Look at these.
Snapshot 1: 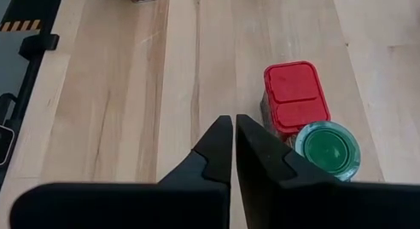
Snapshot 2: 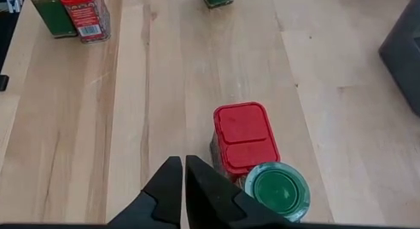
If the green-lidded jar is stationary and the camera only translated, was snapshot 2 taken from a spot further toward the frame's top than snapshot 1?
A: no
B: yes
B
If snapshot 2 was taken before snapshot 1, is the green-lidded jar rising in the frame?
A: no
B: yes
B
